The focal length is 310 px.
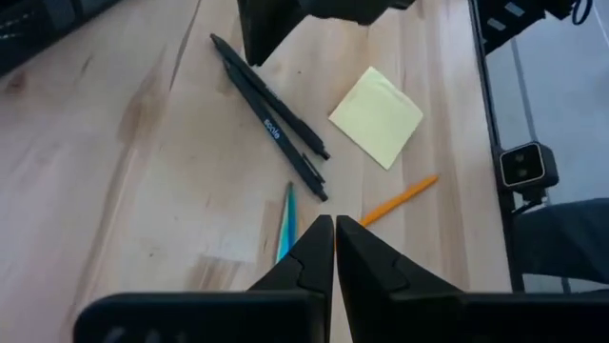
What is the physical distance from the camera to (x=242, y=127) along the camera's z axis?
0.250 meters

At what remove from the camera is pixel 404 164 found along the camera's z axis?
0.312 metres

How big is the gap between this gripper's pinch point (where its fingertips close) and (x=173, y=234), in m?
0.138

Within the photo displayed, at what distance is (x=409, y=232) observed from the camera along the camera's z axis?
0.287 m

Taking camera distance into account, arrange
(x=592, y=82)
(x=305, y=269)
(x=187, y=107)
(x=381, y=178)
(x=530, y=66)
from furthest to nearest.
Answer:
(x=530, y=66), (x=592, y=82), (x=381, y=178), (x=187, y=107), (x=305, y=269)

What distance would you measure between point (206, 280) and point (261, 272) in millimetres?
38

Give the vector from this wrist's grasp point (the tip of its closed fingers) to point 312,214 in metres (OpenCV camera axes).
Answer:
(-0.006, 0.013, 0.142)

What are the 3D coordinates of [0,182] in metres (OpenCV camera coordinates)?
(-0.175, 0.004, 0.175)

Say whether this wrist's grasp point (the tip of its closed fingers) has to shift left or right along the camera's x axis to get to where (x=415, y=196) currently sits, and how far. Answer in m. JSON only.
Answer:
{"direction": "right", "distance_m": 0.097}

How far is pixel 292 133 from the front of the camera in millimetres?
268

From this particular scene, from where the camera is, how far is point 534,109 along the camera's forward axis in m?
2.373

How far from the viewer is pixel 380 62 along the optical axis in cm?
34.7

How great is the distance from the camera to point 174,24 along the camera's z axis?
0.254 meters

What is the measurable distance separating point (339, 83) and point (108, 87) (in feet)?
0.653

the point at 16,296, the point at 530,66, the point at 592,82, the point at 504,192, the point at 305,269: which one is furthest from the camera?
the point at 530,66

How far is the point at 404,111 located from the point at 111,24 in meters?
0.267

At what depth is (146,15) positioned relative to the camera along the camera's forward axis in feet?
0.804

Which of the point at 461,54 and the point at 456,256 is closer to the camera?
the point at 456,256

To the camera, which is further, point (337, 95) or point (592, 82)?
point (592, 82)

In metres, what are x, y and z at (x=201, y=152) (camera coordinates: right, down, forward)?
(-0.079, -0.016, 0.229)

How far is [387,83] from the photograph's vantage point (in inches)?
12.26

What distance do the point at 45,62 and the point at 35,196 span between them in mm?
93

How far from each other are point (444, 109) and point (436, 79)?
0.135 feet

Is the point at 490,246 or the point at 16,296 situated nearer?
the point at 16,296

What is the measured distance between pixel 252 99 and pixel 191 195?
9.5cm

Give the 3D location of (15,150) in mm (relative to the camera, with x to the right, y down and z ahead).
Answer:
(-174, -15, 182)

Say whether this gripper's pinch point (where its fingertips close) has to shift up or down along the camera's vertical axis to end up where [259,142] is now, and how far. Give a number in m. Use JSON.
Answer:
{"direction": "up", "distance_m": 0.045}
